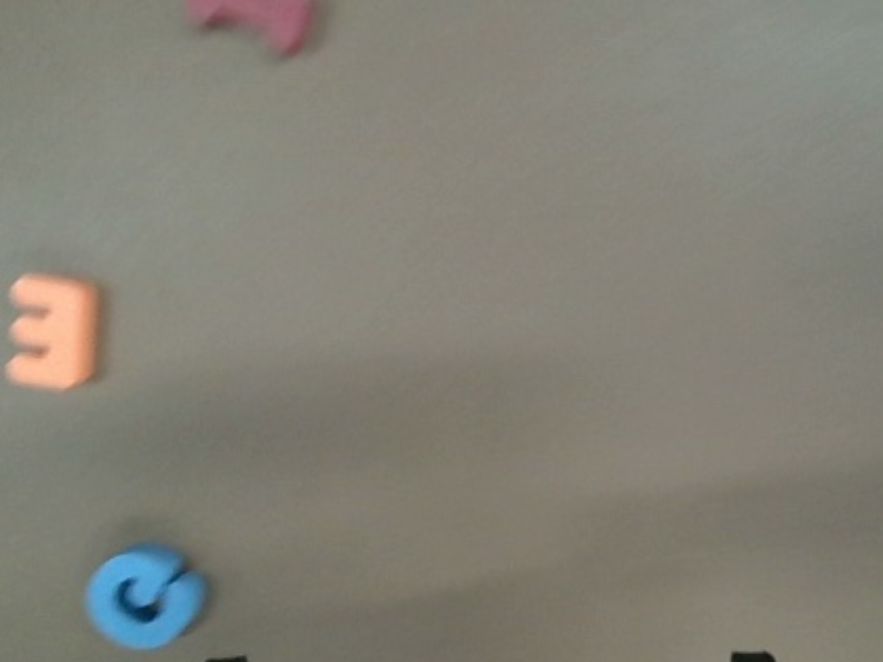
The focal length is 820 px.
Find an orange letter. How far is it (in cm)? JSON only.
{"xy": [55, 334], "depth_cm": 23.8}
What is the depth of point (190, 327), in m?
0.245
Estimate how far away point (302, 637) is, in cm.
26.3
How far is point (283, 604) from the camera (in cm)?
26.1
